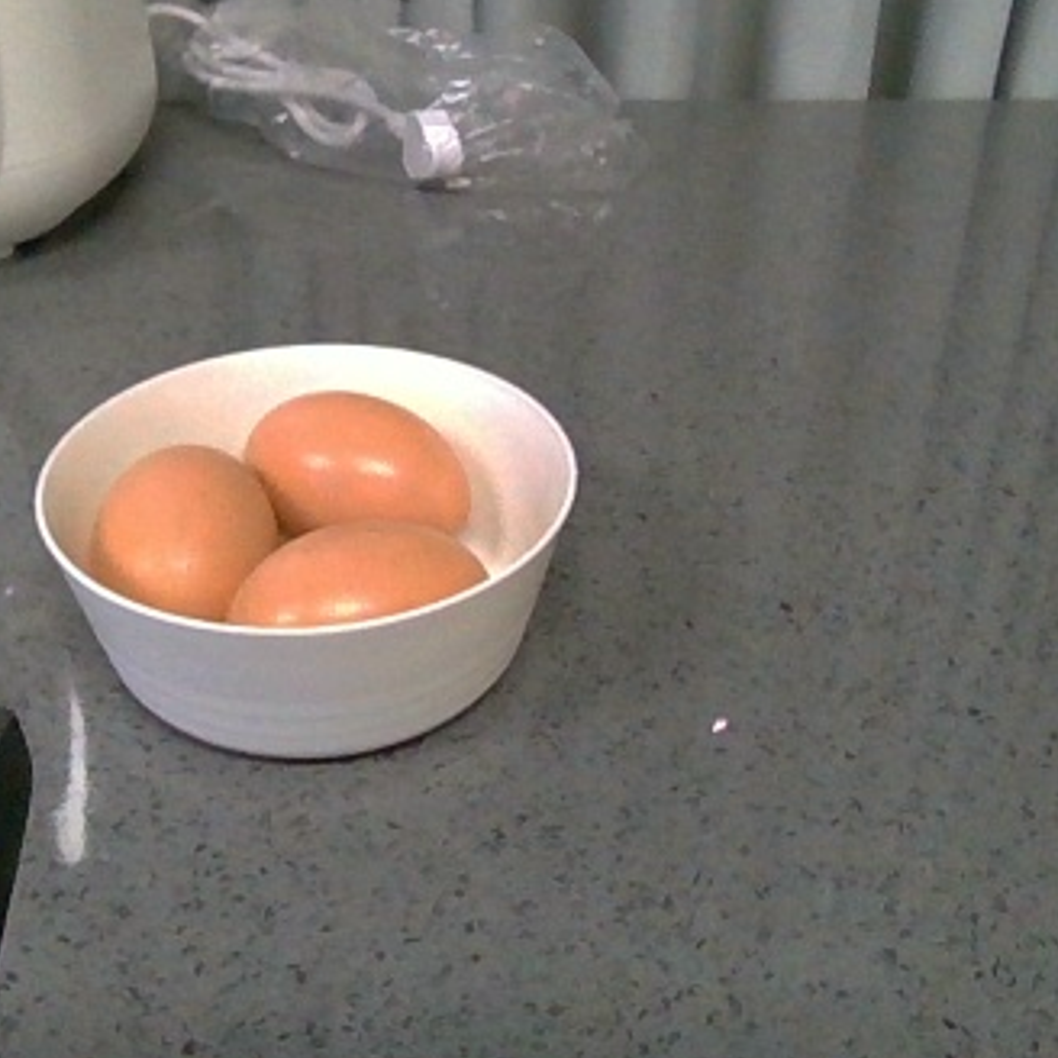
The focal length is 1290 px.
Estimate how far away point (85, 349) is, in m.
0.44
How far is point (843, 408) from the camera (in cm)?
40.1
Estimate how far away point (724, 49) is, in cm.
72.0
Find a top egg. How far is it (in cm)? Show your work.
Pixel: (337, 459)
Edge pixels: (249, 462), (459, 462)
Size in pixels = 459 - 249 = 210 px
Physical size ≈ 5.0 cm
Distance from the camera = focal length · physical size / size in pixels = 1290 · 5.0 / 210 = 30.7 cm
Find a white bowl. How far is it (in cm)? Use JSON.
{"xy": [337, 691], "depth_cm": 24.9}
